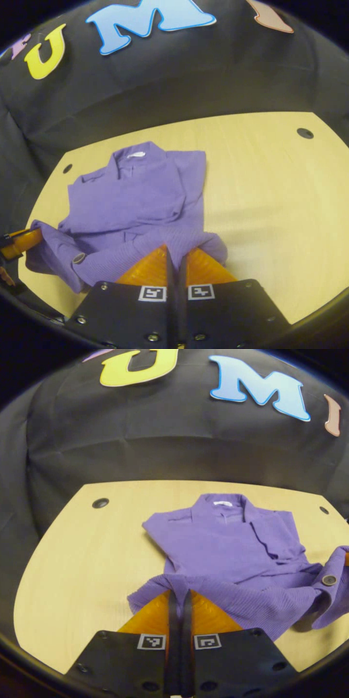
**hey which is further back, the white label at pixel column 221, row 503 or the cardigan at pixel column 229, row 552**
the white label

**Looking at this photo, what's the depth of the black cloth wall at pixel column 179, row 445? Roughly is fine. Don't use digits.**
forty-eight centimetres

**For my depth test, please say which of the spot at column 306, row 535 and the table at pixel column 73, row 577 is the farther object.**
the spot at column 306, row 535

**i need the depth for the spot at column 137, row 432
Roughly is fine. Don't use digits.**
forty-five centimetres

